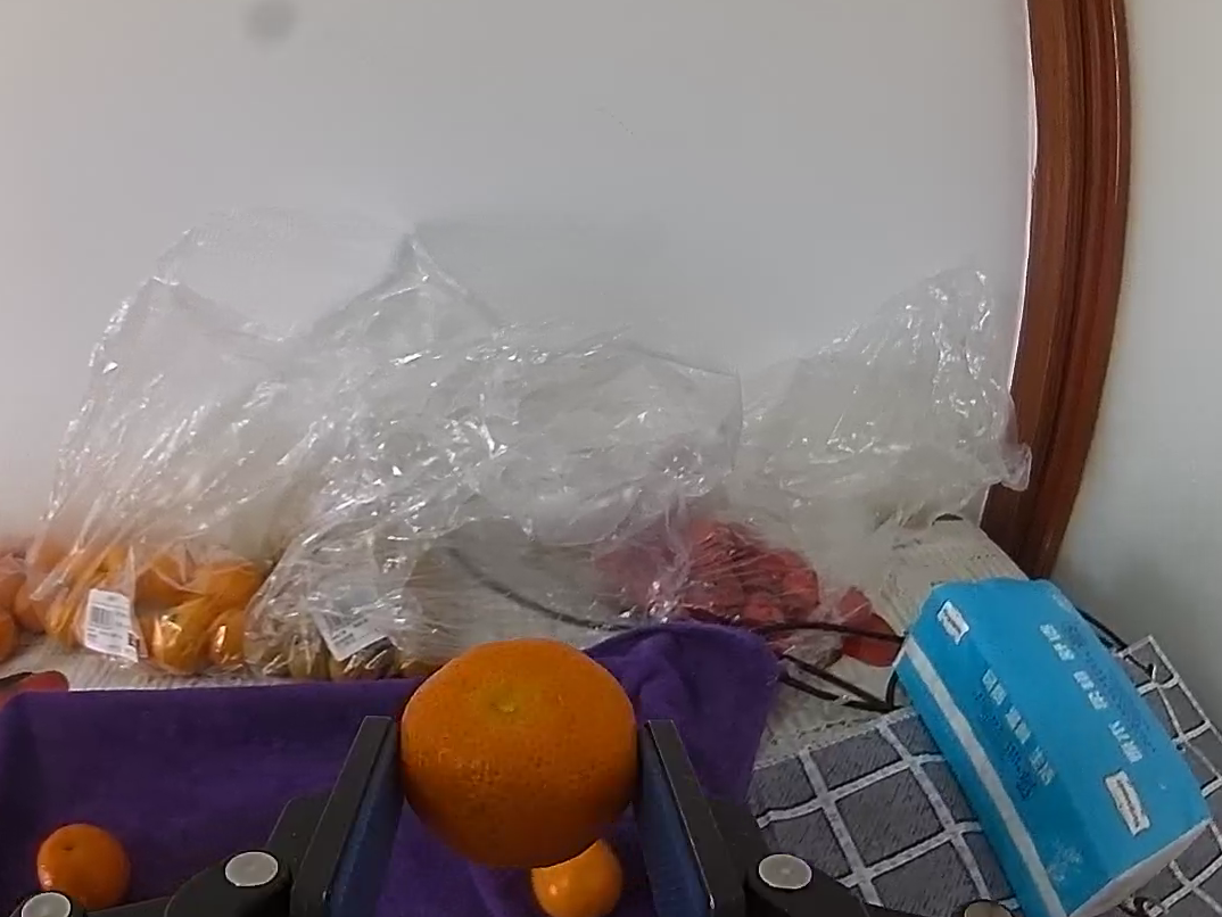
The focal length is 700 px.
**Question:** Suppose a cable pulls the big orange located at [520, 737] and the blue tissue pack toward the lens at the same speed. Does the blue tissue pack arrive first? Format: JSON
**Answer:** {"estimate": "no"}

**Question:** To tow the blue tissue pack toward the nearer side edge of the picture, do you pull it right? Format: JSON
**Answer:** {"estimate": "yes"}

**Question:** Would the big orange located at [520, 737] have to shift left in the image to move horizontally toward the blue tissue pack? Format: JSON
**Answer:** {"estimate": "no"}

